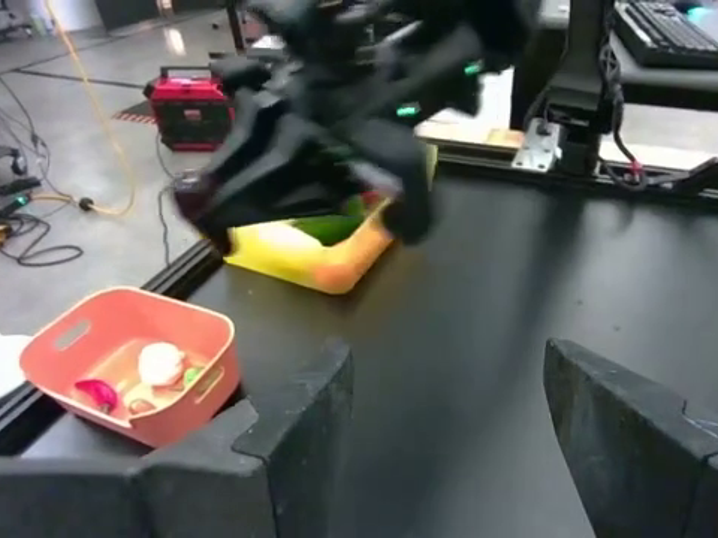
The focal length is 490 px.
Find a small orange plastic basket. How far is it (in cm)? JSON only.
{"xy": [133, 366], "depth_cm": 42.8}
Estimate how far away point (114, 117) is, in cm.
330.1
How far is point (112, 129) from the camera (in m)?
3.140
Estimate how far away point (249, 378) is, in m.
0.421
